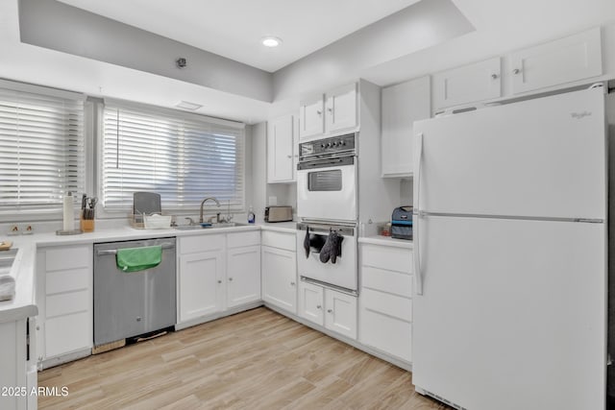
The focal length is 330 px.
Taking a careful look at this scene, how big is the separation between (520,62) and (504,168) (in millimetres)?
843

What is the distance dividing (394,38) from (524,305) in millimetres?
1803

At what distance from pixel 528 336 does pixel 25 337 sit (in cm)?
199

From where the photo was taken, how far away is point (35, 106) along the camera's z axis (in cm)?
274

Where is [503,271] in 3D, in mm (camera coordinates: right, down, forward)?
(995, 337, 1653)

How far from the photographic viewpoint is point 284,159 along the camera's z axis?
3.62 meters

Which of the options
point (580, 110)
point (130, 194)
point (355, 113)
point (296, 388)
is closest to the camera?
point (580, 110)

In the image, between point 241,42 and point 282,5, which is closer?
point 282,5

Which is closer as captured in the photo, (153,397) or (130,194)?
(153,397)

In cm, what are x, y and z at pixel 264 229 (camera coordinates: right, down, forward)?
(-46, 27, 353)

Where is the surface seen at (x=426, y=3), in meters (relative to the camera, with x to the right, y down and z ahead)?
(0.75, -1.27, 2.05)

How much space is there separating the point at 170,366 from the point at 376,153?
7.44 feet

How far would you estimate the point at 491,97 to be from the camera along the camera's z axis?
6.96 ft

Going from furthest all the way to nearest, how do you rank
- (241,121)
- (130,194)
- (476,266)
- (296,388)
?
1. (241,121)
2. (130,194)
3. (296,388)
4. (476,266)

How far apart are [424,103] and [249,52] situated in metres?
1.54

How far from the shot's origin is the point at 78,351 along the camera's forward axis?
8.01 ft

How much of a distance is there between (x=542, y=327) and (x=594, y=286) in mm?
291

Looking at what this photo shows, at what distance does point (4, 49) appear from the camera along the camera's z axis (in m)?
2.06

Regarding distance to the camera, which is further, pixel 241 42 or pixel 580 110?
pixel 241 42

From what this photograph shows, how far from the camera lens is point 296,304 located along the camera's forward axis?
3137 mm

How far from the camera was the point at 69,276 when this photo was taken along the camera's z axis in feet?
7.83

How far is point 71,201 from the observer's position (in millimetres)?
2727

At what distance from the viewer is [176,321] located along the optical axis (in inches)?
116
